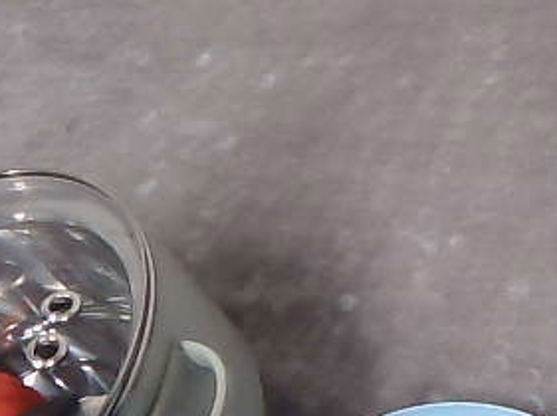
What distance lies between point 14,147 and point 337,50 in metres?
0.28

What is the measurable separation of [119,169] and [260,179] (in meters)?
0.13

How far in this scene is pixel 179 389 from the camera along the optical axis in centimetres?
37.6

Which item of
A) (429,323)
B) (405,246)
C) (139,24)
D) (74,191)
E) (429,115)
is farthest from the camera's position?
(139,24)

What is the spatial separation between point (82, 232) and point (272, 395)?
0.13 meters

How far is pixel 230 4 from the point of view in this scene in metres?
0.79

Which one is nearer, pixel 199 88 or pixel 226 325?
pixel 226 325

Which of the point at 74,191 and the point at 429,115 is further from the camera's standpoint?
the point at 429,115

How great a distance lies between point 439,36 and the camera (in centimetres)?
65.1

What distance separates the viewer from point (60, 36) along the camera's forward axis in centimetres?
86.9

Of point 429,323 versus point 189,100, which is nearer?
point 429,323

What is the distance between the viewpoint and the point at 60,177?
45.8 cm

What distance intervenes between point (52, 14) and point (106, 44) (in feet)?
0.36

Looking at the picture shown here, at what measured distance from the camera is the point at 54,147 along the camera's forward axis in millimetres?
750

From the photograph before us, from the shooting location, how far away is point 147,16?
83.2 centimetres

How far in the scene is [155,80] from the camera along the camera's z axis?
0.76 meters

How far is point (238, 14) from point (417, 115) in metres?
0.24

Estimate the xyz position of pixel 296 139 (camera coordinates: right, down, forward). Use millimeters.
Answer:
(13, -48, 637)

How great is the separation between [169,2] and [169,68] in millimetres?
101

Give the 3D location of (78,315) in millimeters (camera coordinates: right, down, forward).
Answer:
(-108, 59, 506)

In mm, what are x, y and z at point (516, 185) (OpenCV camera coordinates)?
(142, -14, 525)

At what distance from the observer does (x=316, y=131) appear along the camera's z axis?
24.98 inches

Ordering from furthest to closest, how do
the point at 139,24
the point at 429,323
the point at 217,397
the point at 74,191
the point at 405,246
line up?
the point at 139,24 → the point at 405,246 → the point at 429,323 → the point at 74,191 → the point at 217,397
